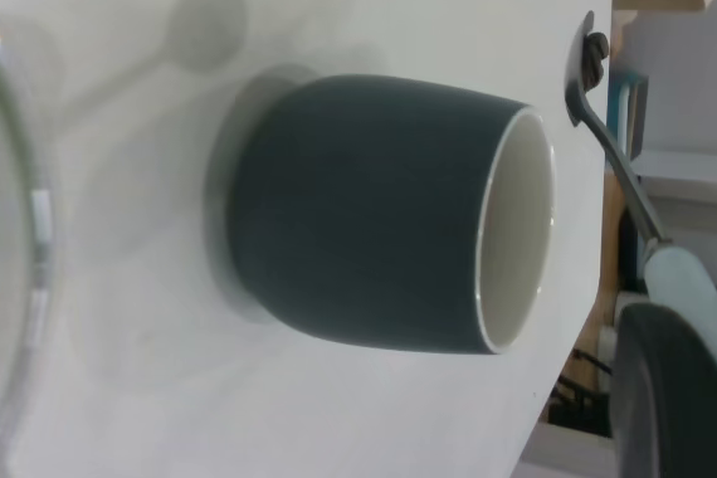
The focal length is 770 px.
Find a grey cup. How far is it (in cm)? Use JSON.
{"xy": [384, 214], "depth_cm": 23.1}
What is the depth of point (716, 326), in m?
0.117
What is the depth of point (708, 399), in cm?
9.8
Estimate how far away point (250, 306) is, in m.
0.283
